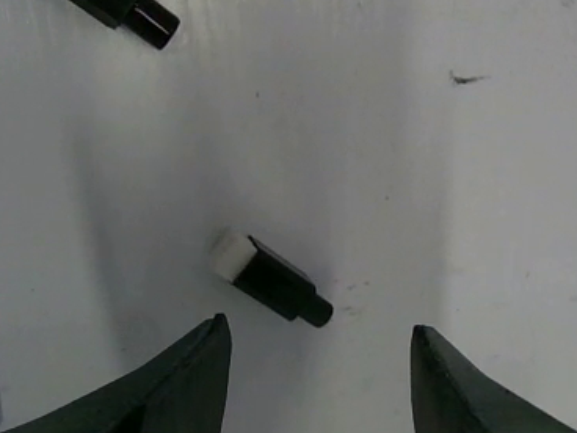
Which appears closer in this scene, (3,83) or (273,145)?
(3,83)

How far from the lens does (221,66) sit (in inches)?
6.33

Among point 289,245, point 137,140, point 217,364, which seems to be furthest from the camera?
point 289,245

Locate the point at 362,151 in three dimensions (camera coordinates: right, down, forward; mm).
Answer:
(22, -19, 180)

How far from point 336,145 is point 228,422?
95 millimetres

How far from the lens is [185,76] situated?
15.9 centimetres

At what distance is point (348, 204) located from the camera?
0.185 meters

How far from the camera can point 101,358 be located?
0.177 m

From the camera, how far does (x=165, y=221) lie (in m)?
0.169

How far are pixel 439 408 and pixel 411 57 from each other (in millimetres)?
109

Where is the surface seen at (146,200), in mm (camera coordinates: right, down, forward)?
(-37, -4, 166)

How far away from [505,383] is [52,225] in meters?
0.173

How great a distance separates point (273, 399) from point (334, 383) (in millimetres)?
22

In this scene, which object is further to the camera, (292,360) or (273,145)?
(292,360)

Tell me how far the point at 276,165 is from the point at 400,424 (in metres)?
0.112

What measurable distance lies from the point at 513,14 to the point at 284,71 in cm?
7.2

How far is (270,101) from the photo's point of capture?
0.550ft

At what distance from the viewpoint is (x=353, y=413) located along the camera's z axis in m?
0.212

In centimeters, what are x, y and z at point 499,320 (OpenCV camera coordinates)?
(7.8, 3.8, 21.9)

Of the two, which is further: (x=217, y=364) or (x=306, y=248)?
(x=306, y=248)

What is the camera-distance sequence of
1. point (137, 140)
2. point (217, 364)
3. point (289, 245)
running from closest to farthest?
point (217, 364)
point (137, 140)
point (289, 245)

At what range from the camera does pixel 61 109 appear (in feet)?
0.502

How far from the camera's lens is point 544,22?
0.184 metres
